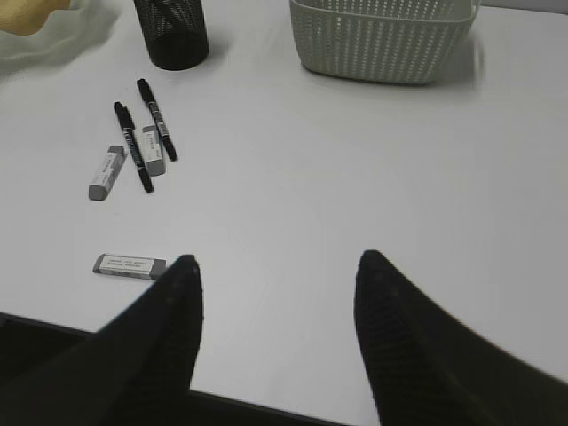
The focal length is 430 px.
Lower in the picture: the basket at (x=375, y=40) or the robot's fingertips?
the robot's fingertips

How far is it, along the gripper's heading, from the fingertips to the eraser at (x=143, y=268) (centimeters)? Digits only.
20.1

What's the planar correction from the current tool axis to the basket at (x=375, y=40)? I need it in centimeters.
right 10.5, up 3.3

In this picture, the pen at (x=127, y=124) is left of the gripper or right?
left

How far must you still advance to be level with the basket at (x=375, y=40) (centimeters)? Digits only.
37.8

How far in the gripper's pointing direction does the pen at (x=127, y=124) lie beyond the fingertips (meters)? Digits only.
0.355

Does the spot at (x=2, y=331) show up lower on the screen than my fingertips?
yes

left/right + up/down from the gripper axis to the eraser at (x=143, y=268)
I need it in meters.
left 0.108, down 0.126

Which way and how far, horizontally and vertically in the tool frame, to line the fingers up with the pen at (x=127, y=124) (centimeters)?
left 15.5, down 4.8

